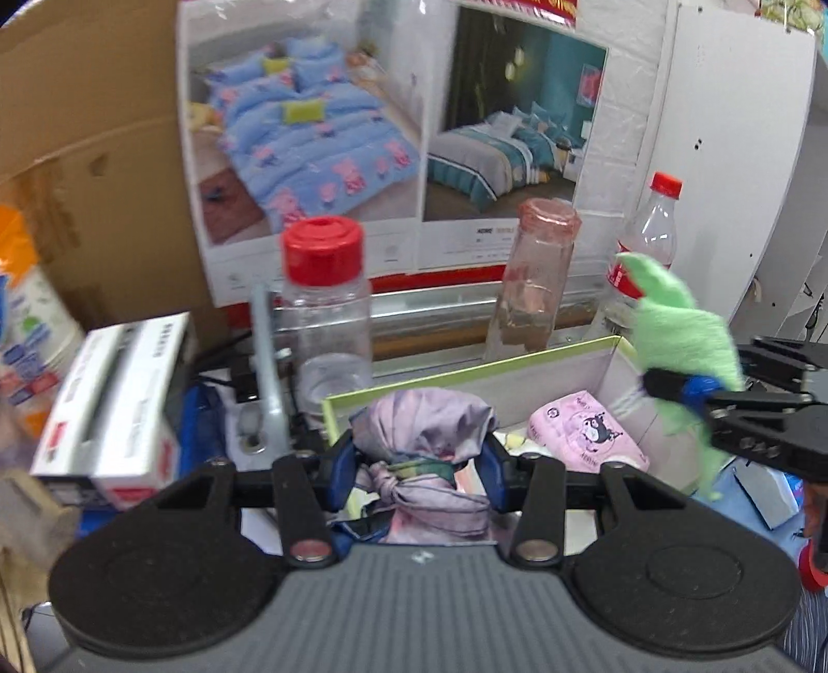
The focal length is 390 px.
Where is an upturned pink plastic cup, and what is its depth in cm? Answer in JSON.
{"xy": [538, 280], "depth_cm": 31.4}
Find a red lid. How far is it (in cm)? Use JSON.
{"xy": [323, 253], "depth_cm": 21.9}
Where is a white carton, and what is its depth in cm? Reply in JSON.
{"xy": [114, 404], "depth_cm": 18.7}
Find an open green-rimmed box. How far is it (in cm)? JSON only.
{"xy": [468, 374], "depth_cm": 29.4}
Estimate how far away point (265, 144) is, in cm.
26.0
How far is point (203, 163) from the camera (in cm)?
24.5
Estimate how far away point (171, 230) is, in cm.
27.9
